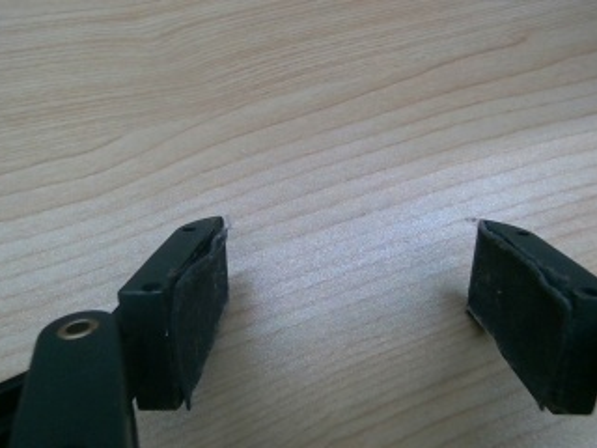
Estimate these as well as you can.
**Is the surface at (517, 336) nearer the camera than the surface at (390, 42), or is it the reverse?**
surface at (517, 336)

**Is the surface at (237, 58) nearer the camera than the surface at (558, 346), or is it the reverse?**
surface at (558, 346)

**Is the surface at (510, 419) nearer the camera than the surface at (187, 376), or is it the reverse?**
surface at (187, 376)

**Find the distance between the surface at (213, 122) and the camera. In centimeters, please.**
13.9

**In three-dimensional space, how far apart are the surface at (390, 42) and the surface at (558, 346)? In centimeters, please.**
13.1

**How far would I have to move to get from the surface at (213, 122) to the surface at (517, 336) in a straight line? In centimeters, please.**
11.1

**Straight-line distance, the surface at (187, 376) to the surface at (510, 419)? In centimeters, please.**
7.4

